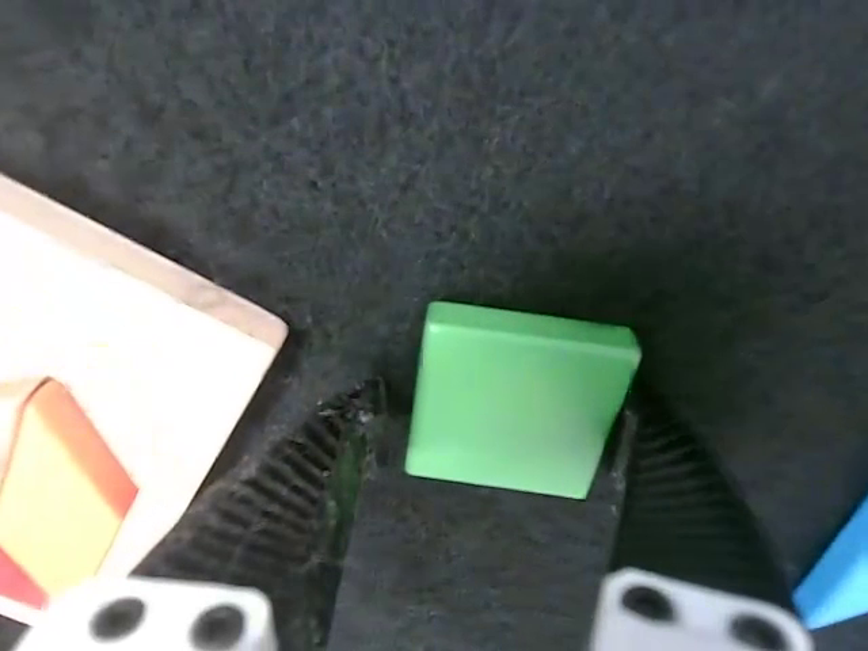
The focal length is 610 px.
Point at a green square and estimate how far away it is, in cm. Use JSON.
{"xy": [520, 392], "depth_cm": 10.5}
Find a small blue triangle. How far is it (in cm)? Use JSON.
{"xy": [833, 593], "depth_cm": 12.7}
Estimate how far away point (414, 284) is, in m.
0.105
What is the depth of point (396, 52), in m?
0.085
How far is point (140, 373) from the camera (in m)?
0.119
